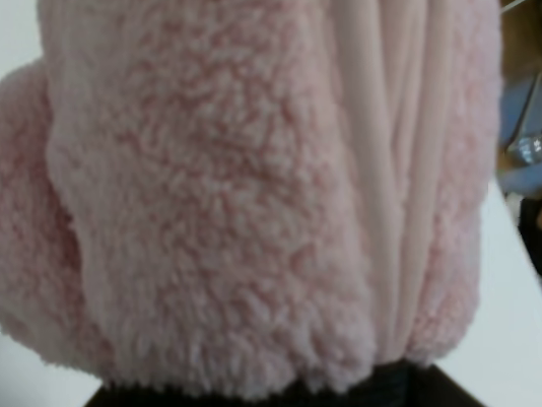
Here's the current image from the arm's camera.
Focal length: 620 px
The spot at pixel [19, 225] — depth in inches? Answer: Looks like 3.3 inches.
Depth reading at the spot at pixel [514, 240] in inches? Answer: That's 20.7 inches.
Is the spot at pixel [335, 81] more than 1 inch from where the picture was taken? (yes/no) Answer: Yes.
The spot at pixel [341, 83] — depth in inches? Answer: 2.8 inches, roughly.
What distance is the spot at pixel [345, 53] from the camera at in inches? Answer: About 2.8 inches.
Please tell me the depth of the spot at pixel [361, 93] as seen from the camera. In inches, please. Answer: 2.8 inches or so.
Quick one: depth of the spot at pixel [500, 252] in inches? Answer: The depth is 19.9 inches.
